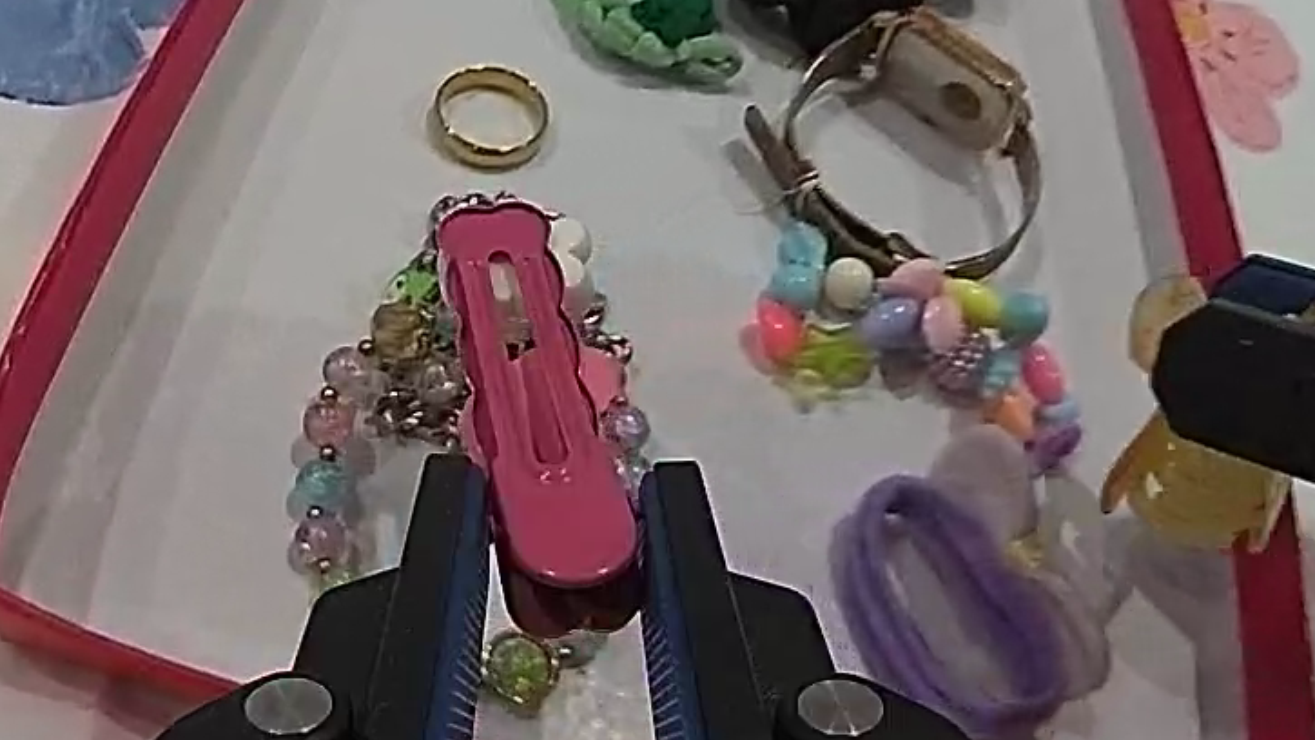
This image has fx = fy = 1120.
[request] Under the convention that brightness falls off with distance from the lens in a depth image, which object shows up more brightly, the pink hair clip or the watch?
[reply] the pink hair clip
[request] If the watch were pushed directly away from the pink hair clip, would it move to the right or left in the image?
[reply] right
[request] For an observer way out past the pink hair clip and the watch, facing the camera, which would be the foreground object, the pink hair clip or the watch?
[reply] the watch
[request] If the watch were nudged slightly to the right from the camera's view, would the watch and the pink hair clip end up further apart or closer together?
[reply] further apart
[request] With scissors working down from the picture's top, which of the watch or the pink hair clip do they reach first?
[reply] the watch
